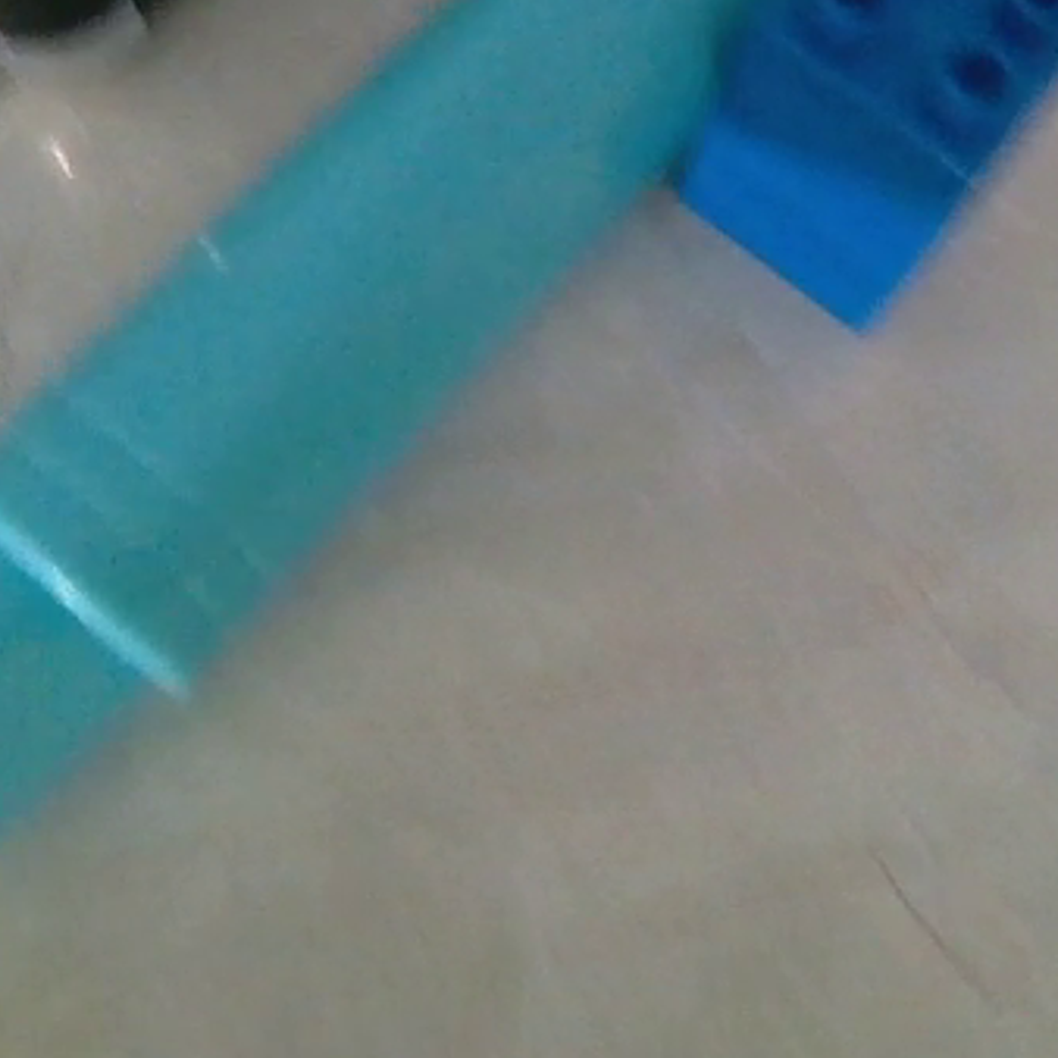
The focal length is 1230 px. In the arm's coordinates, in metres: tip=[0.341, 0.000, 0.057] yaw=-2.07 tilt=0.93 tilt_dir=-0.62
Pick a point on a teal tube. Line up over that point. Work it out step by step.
Teal tube: at (424, 305)
Spot straight below the gripper: (518, 875)
Error right in the picture ≈ -0.014 m
Error up in the picture ≈ 0.054 m
Picture right, in the arm's axes = (cos(yaw), sin(yaw)) = (cos(-2.07), sin(-2.07)) = (-0.479, -0.878)
Picture up, in the arm's axes = (-sin(yaw), cos(yaw)) = (0.878, -0.479)
Move = error right · picture right + error up · picture up = -0.014 · (-0.479, -0.878) + 0.054 · (0.878, -0.479) = (0.054, -0.014) m
Goal = tip + move = (0.341, 0.000) + (0.054, -0.014) = (0.395, -0.014) m
Distance to move = √(0.054² + (-0.014)²) = 0.056 m
Already lined up (within 0.02 m)? 0.056 ≥ 0.02, so no
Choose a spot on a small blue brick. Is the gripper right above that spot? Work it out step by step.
Small blue brick: at (893, 133)
Spot straight below the gripper: (518, 875)
Error right in the picture ≈ 0.035 m
Error up in the picture ≈ 0.073 m
Picture right, in the arm's axes = (cos(yaw), sin(yaw)) = (cos(-2.07), sin(-2.07)) = (-0.479, -0.878)
Picture up, in the arm's axes = (-sin(yaw), cos(yaw)) = (0.878, -0.479)
Move = error right · picture right + error up · picture up = 0.035 · (-0.479, -0.878) + 0.073 · (0.878, -0.479) = (0.047, -0.066) m
Goal = tip + move = (0.341, 0.000) + (0.047, -0.066) = (0.388, -0.066) m
Distance to move = √(0.047² + (-0.066)²) = 0.081 m
Lined up (within 0.02 m)? 0.081 ≥ 0.02, so no
